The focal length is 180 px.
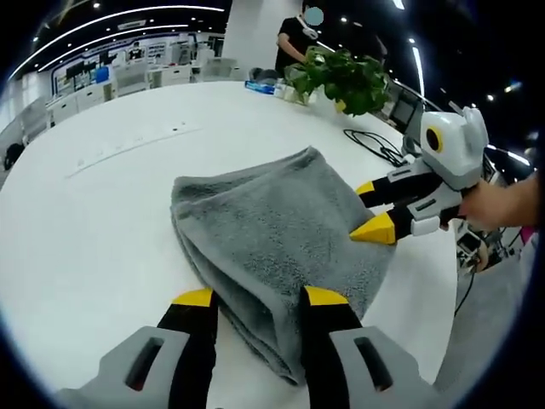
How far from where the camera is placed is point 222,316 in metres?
0.11

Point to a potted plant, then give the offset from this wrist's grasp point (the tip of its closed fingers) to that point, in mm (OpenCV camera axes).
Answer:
(345, 77), offset (249, -467, 300)

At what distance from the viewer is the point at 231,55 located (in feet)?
8.29

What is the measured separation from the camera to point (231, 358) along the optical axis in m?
0.09

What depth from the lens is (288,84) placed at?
0.57 meters

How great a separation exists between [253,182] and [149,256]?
11.9 centimetres

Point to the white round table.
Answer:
[102,221]

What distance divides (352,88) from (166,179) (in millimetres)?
576

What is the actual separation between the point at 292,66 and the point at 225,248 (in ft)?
2.30

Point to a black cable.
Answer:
(375, 145)

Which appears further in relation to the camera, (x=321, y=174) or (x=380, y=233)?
(x=321, y=174)

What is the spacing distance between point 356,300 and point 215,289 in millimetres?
106

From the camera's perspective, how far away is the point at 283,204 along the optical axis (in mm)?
161

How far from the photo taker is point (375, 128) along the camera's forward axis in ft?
2.66

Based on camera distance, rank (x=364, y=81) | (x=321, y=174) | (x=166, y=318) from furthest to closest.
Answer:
1. (x=364, y=81)
2. (x=321, y=174)
3. (x=166, y=318)

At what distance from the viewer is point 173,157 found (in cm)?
23.2

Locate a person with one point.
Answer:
[298,38]

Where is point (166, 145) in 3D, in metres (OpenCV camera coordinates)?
(-0.168, -0.103, 0.251)

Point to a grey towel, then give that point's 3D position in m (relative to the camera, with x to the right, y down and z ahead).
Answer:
(272, 230), at (0.004, 0.017, 0.137)

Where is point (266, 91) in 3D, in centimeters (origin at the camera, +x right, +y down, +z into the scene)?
(-0.5, -50.5, 66.9)

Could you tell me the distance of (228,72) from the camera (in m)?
2.12

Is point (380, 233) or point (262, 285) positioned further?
point (380, 233)

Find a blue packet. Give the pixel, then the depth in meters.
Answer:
[260,88], 0.672 meters
